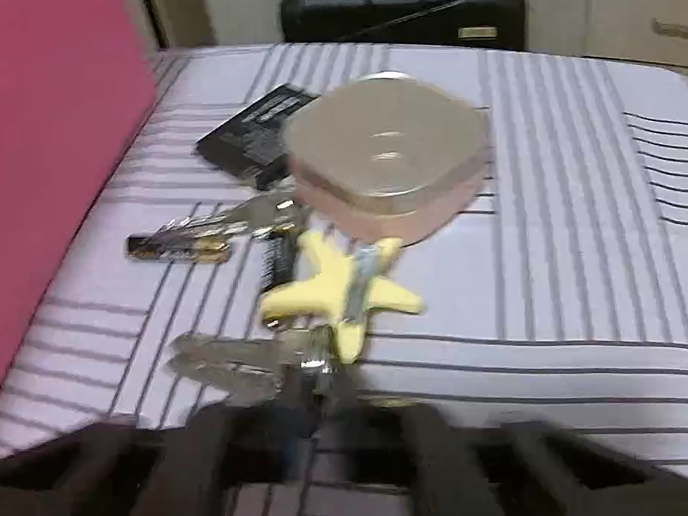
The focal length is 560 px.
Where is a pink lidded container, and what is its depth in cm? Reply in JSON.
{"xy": [388, 152], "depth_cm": 20.6}
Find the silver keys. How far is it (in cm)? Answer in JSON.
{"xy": [240, 364], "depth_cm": 17.4}
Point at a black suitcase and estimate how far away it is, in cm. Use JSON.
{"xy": [403, 3], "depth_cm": 68.6}
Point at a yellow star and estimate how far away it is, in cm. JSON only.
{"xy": [337, 294], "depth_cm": 18.6}
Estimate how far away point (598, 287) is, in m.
0.18
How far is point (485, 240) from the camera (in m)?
0.21
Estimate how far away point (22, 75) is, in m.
0.20
